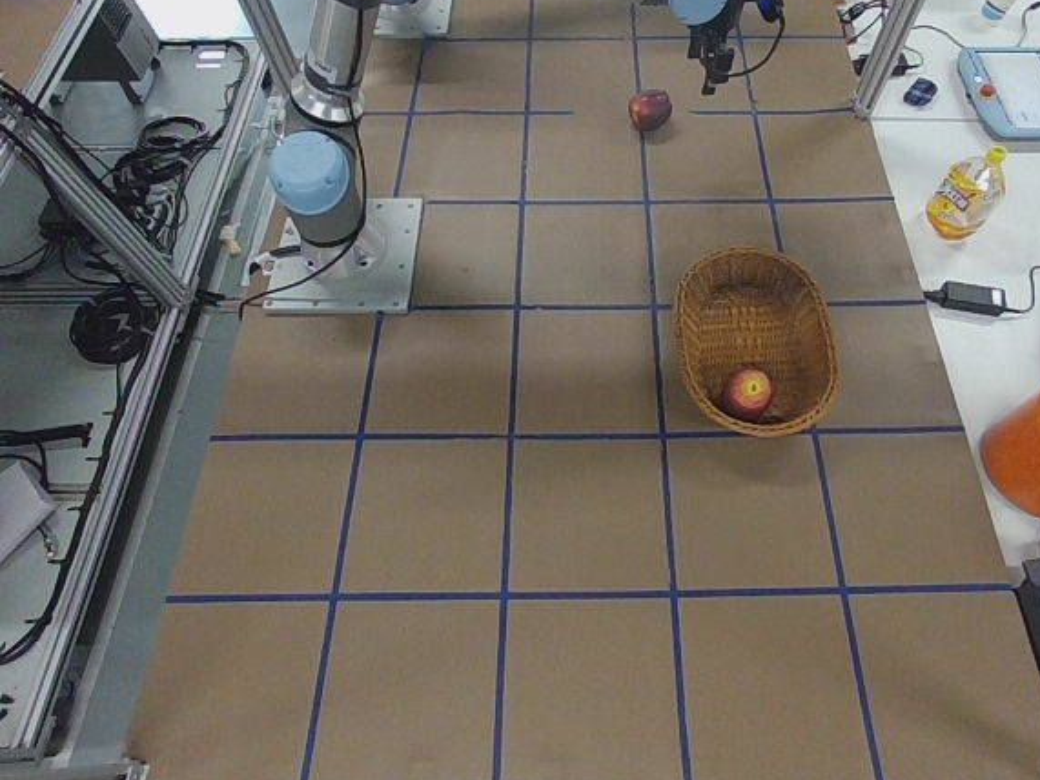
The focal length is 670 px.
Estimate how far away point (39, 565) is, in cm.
160.2
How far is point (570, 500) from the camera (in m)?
1.014
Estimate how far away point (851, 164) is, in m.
1.339
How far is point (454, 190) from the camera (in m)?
1.312
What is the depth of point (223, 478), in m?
1.030
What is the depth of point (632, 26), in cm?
156.1
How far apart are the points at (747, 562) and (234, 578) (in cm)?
73.4
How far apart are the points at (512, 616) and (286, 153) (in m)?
0.765
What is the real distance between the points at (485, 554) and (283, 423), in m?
0.393
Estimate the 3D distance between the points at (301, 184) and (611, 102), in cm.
69.8
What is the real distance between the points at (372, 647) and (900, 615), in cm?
72.7
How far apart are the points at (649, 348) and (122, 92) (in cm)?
232.7
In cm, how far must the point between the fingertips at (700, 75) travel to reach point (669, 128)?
21.9
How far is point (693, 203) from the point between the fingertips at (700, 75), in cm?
23.3
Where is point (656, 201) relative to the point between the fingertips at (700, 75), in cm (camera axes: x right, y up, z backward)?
-6.2, -19.4, -12.5
